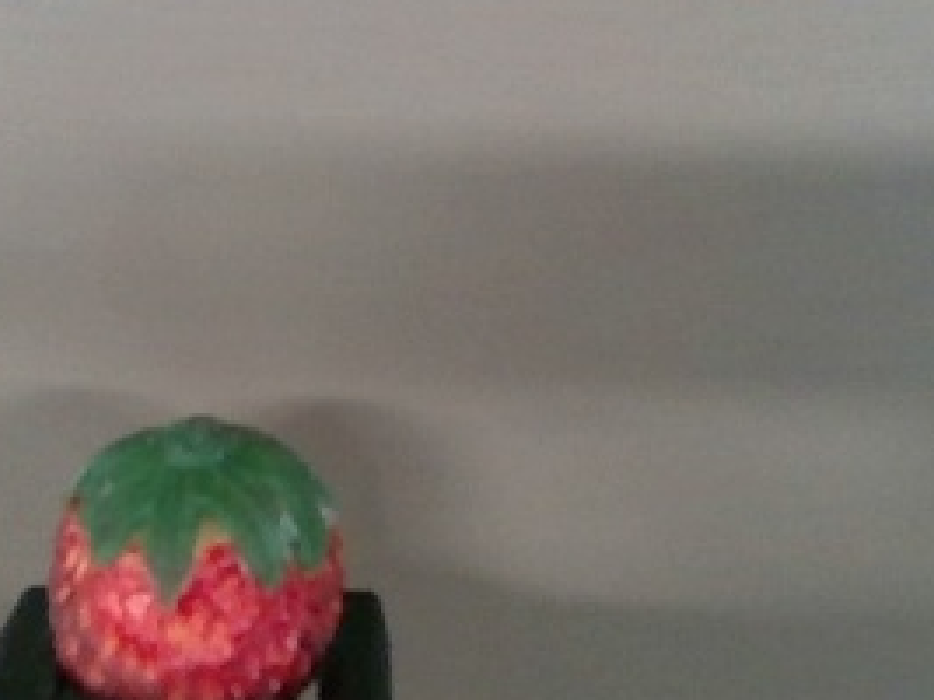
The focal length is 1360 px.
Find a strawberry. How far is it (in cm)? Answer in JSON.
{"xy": [197, 579], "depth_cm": 13.3}
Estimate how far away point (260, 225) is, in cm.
17.0
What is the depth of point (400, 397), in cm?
17.2
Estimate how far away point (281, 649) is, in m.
0.134
